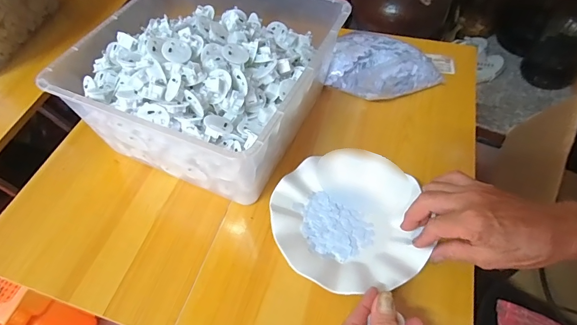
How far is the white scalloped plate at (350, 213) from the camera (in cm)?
43.0
